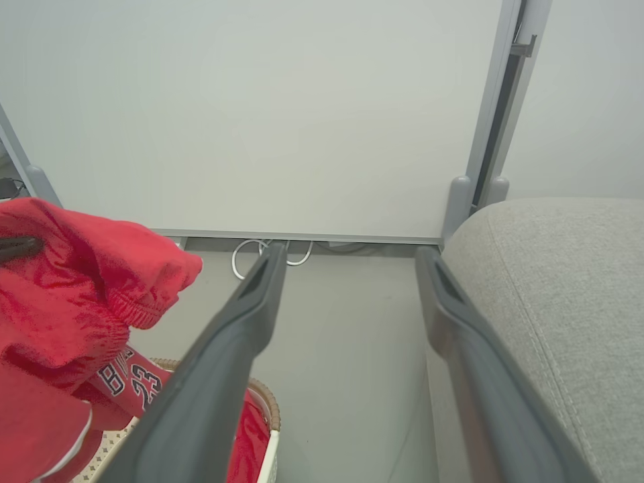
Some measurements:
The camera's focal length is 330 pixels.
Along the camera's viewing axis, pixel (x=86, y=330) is 19 cm out.
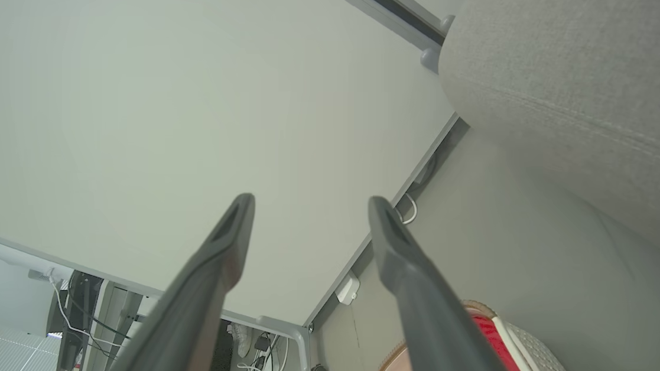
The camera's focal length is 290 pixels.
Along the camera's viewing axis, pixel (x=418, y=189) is 89 cm out.
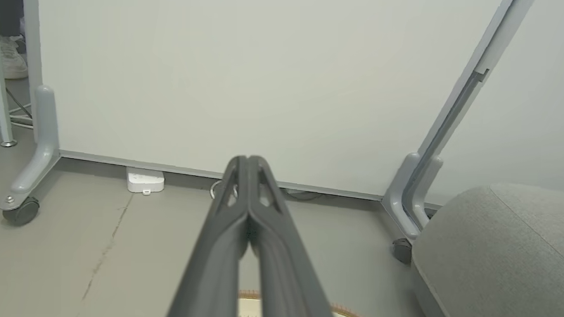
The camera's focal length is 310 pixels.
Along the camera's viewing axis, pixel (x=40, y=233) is 61 cm out.
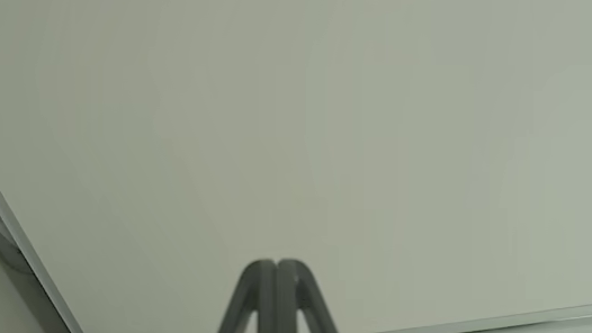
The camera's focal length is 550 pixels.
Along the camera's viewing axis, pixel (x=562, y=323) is 86 cm out.
